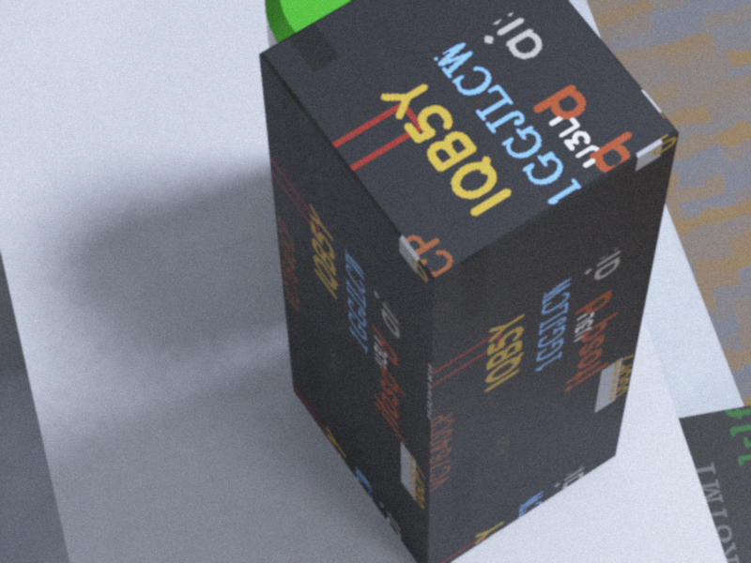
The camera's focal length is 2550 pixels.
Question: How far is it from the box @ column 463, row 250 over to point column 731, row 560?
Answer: approx. 54.1 cm

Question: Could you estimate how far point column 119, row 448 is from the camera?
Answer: approx. 75.7 cm

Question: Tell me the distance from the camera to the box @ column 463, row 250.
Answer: approx. 56.3 cm

